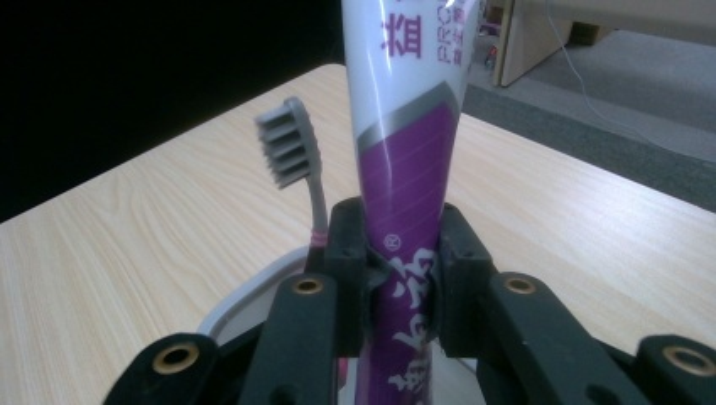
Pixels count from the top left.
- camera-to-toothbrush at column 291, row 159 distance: 0.124 meters
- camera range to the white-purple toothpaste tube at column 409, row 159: 0.075 meters
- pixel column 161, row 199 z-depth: 0.379 meters
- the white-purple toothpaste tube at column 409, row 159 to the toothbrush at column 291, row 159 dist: 0.059 meters
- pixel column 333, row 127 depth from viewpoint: 0.438 meters
